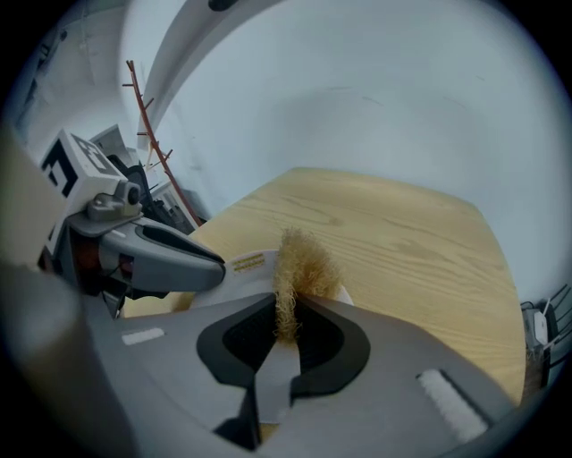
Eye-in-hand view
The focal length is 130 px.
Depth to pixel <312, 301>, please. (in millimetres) 86 millimetres from the camera.
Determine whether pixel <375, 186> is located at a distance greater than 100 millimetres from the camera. yes
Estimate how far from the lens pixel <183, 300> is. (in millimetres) It's about 143 millimetres away.
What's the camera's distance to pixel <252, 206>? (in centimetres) 29.9 centimetres from the camera.
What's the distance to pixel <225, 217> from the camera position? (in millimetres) Its depth is about 283 millimetres.
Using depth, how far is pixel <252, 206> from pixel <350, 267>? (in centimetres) About 23.5 centimetres apart.
